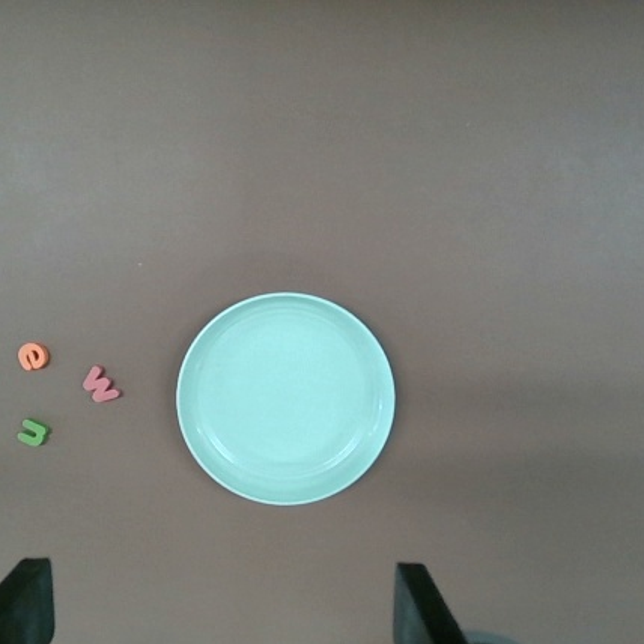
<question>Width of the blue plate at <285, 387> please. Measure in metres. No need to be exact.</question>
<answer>0.20 metres</answer>
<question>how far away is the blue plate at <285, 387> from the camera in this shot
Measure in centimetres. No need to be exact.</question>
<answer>55 centimetres</answer>
